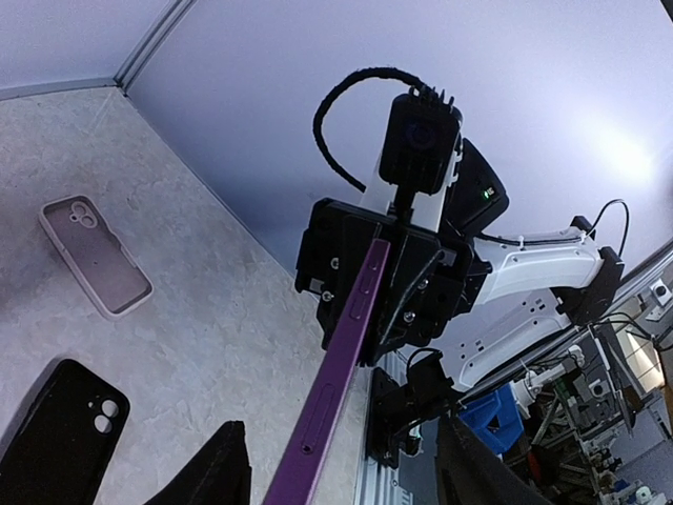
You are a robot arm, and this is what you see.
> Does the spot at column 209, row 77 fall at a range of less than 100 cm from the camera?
Yes.
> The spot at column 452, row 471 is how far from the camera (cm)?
I'd say 7.7 cm.
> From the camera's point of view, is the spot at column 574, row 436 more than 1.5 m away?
Yes.
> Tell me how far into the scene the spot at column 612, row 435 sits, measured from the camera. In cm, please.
I'd say 244.5 cm.
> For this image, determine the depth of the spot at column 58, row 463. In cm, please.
Close to 19.4 cm.
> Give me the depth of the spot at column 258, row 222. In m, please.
0.688 m from the camera.
